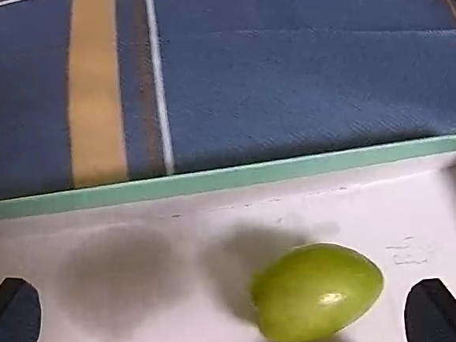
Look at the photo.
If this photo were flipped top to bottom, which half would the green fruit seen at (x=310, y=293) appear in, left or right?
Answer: right
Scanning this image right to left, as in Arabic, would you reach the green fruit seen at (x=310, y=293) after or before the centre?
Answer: before
